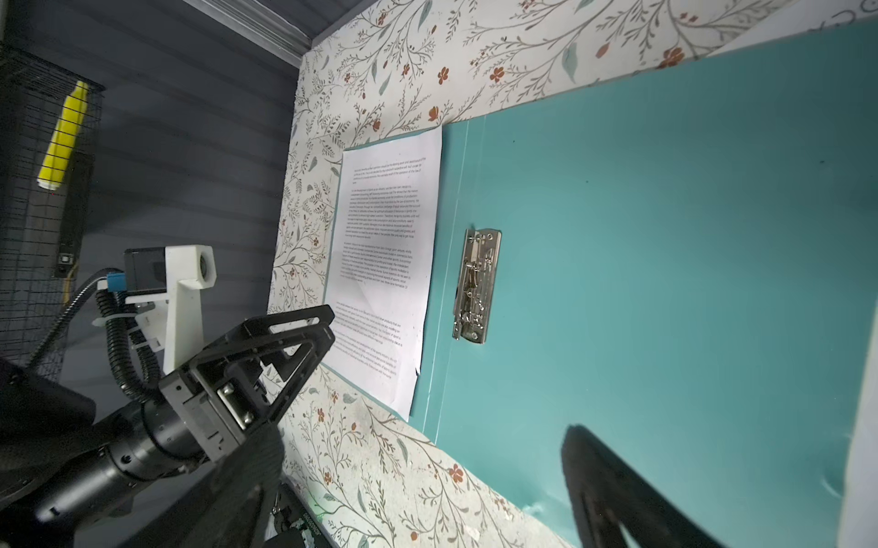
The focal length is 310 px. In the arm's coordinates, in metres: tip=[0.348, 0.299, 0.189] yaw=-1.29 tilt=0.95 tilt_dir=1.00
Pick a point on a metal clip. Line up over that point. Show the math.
Metal clip: pixel (483, 240)
Spot straight below the gripper: (586, 377)
Gap right in the image ≈ -0.077 m
Gap up in the image ≈ 0.110 m
Image right, in the arm's axes = (cos(yaw), sin(yaw)) = (cos(-1.29), sin(-1.29)) = (0.277, -0.961)
Image up, in the arm's axes = (-sin(yaw), cos(yaw)) = (0.961, 0.277)
Move = gap right * image right + gap up * image up = -0.077 * (0.277, -0.961) + 0.110 * (0.961, 0.277) = (0.084, 0.104) m
New position = tip + move = (0.348, 0.299) + (0.084, 0.104) = (0.432, 0.403) m
Length of the move = sqrt(0.084^2 + 0.104^2) = 0.134 m
Lined up to begin with (within 0.02 m)? 0.134 >= 0.02, so no
